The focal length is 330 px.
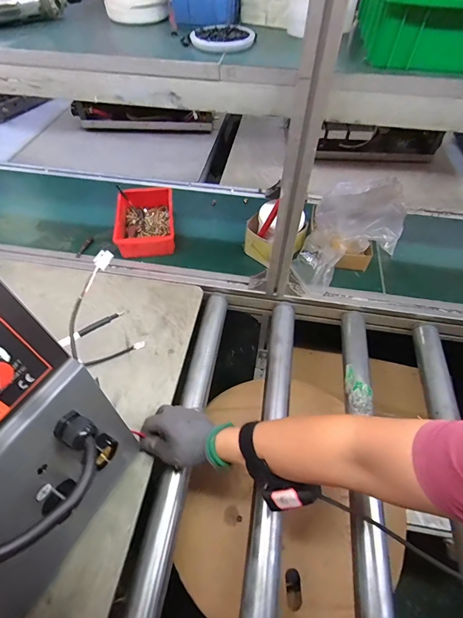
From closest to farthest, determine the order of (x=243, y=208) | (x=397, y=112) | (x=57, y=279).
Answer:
(x=397, y=112) < (x=57, y=279) < (x=243, y=208)

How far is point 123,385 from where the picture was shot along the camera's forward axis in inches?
22.90

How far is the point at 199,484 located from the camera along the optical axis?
602mm

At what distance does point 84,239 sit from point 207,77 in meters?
0.50

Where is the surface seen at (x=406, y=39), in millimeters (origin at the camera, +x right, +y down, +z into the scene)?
(202, -310, 379)

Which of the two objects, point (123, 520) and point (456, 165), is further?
point (456, 165)

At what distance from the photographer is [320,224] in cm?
78.6

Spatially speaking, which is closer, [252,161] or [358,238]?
[358,238]

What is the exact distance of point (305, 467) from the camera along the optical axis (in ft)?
1.18

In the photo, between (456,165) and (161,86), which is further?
(456,165)

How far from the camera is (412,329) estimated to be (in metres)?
0.71

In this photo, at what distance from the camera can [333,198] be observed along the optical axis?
0.77 m

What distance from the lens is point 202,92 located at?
45.1 centimetres

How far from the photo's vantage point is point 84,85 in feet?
1.53

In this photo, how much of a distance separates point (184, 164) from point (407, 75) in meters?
0.77

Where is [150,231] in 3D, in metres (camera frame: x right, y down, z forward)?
(-0.197, -0.190, 0.806)

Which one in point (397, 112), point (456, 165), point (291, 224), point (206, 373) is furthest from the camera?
point (456, 165)

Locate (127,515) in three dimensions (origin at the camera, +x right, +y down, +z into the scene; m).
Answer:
(-0.146, 0.290, 0.462)

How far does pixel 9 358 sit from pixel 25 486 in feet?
0.56

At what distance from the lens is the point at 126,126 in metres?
1.11

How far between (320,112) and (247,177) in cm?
61.1

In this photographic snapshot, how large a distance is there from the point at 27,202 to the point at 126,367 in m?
0.81

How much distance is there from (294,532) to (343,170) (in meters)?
0.96
